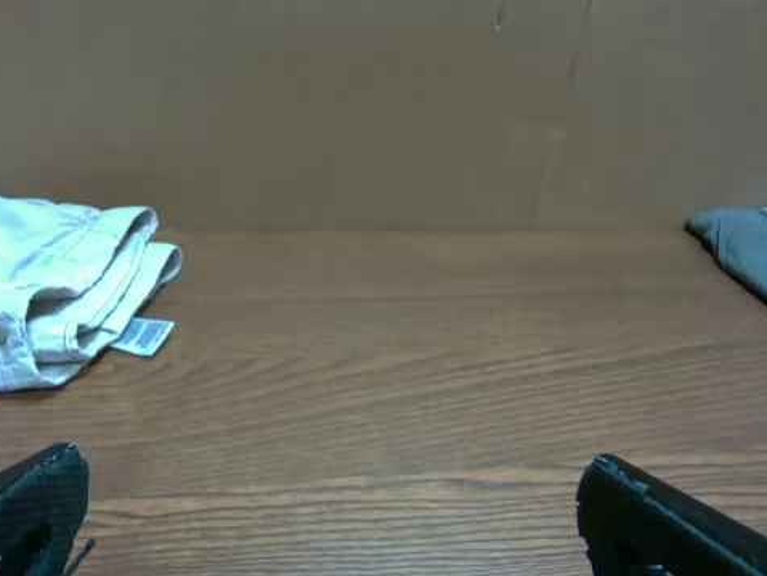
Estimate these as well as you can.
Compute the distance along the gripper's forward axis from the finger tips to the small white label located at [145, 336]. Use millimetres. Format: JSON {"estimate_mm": 281}
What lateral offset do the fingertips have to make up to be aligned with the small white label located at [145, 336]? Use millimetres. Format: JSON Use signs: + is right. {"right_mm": -151}
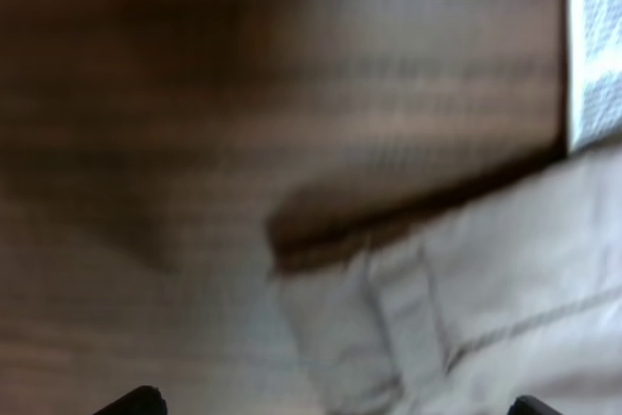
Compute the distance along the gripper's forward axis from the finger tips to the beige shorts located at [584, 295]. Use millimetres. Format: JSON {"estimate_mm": 43}
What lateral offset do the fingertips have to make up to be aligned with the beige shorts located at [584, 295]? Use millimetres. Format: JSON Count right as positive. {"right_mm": 73}
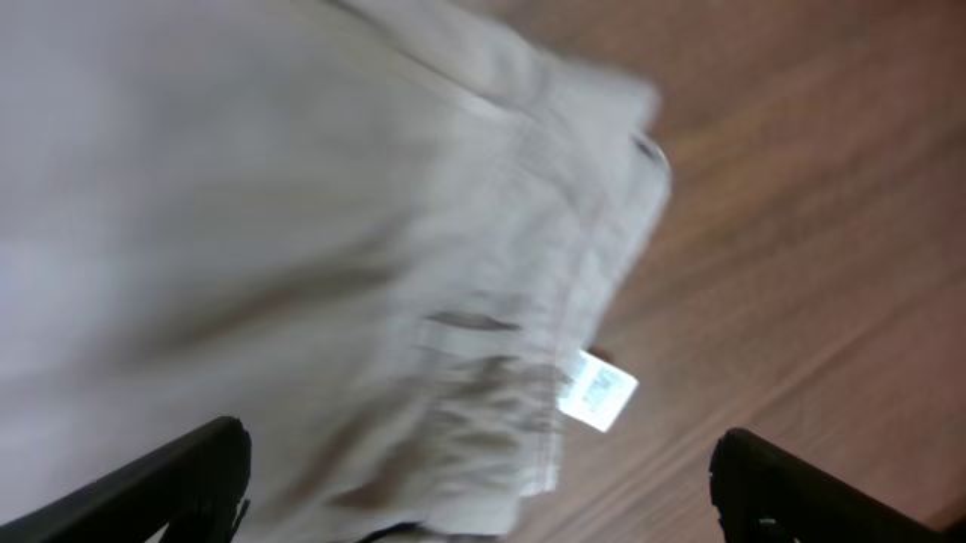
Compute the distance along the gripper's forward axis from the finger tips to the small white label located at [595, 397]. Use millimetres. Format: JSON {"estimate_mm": 148}
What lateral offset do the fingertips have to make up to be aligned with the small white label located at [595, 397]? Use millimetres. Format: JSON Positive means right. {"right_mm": 63}
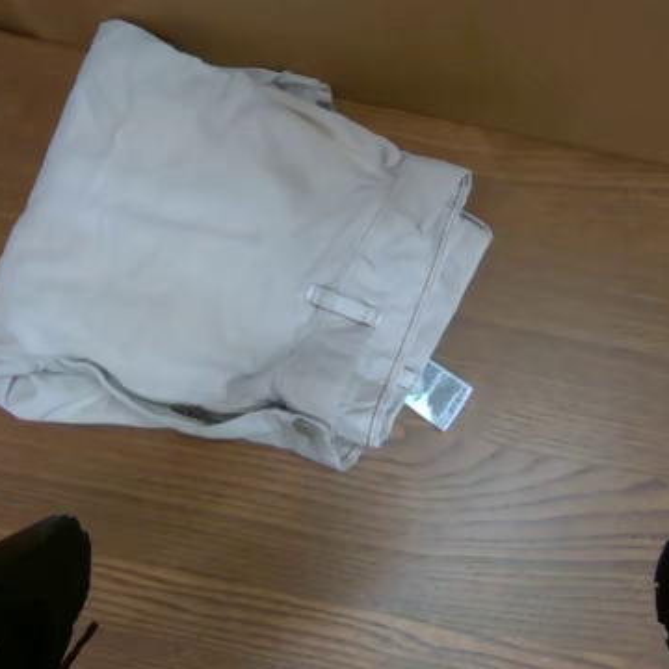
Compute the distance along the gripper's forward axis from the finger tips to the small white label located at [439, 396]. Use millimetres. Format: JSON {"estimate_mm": 295}
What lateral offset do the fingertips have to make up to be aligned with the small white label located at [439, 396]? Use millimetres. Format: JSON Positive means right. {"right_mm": 44}
